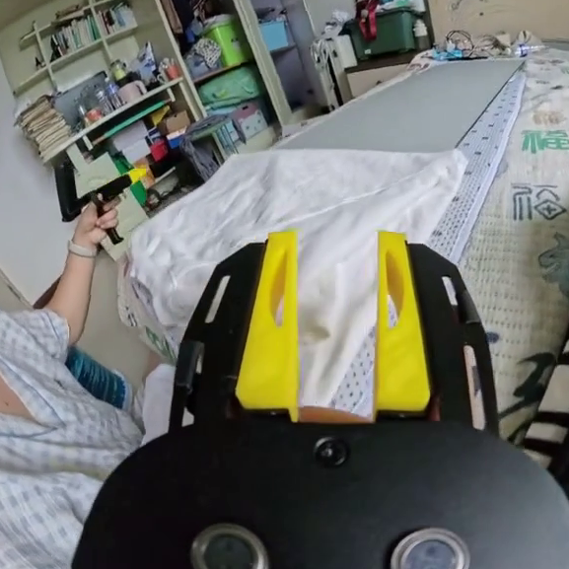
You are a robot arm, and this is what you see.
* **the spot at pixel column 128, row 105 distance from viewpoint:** 167 centimetres
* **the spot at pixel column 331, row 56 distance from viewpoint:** 169 centimetres
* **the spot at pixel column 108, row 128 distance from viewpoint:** 179 centimetres
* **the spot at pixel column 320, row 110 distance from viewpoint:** 263 centimetres
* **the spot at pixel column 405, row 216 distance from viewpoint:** 29 centimetres
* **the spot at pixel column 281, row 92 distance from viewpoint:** 229 centimetres
